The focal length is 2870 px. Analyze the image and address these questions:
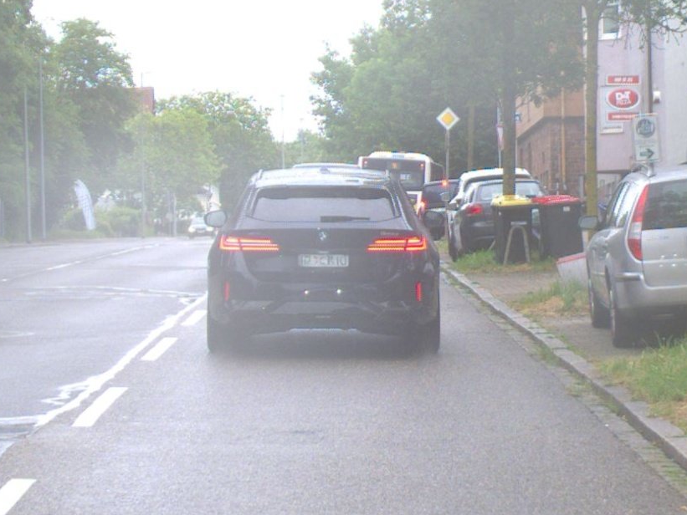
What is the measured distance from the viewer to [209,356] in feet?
73.0

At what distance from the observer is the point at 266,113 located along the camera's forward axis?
2210 centimetres

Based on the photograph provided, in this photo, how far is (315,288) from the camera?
869 inches

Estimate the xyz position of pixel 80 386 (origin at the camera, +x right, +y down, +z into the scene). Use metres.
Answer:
(-1.75, 0.85, 19.11)

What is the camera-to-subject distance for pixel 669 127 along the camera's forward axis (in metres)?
72.3

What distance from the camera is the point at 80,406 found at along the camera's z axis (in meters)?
18.0

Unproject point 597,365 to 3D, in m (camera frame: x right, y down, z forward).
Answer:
(1.91, 0.81, 21.54)

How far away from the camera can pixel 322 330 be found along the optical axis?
72.6 feet

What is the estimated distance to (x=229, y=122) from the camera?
2219 cm

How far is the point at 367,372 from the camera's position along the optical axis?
21.9 m

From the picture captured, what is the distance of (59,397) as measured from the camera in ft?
61.0
